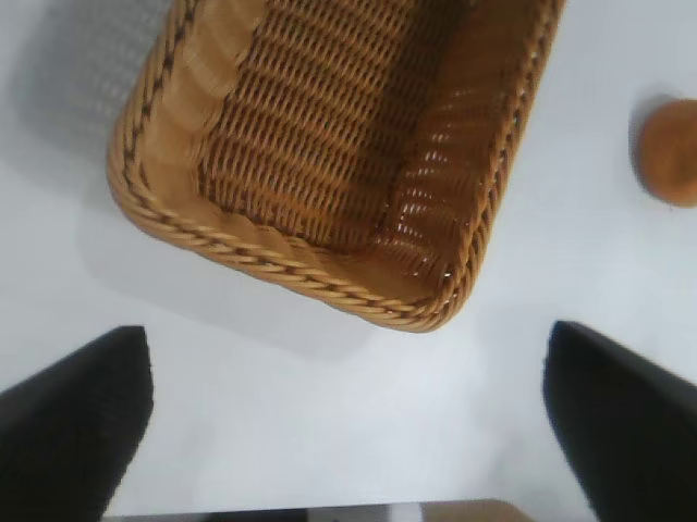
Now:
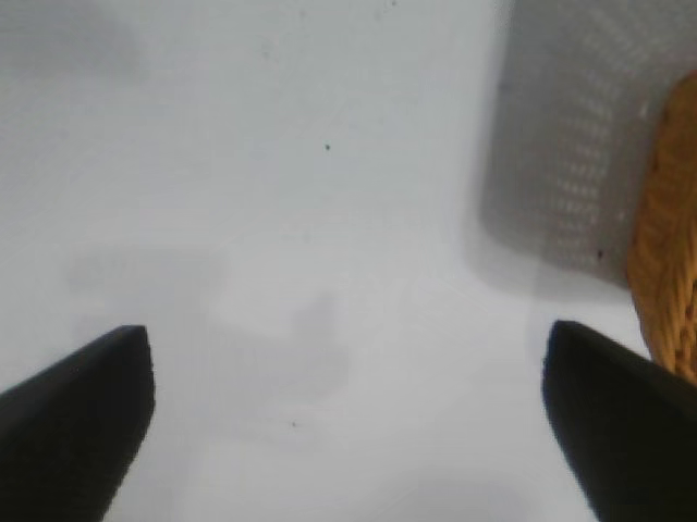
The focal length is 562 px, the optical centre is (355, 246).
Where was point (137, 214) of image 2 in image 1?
out of view
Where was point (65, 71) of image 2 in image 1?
out of view
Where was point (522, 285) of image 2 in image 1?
[70, 223]
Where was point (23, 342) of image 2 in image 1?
out of view
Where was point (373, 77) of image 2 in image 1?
out of view
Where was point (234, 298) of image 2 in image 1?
out of view
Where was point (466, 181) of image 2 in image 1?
[0, 108]
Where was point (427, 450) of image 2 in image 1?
out of view
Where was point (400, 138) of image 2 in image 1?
out of view
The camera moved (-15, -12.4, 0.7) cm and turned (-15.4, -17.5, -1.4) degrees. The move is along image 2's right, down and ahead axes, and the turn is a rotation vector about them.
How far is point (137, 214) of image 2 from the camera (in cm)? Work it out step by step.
Match in image 1: out of view, so can't triangulate
Estimated depth ≈ 30.2 cm
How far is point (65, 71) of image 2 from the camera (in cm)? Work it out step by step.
Match in image 1: out of view, so can't triangulate
Estimated depth ≈ 28.4 cm
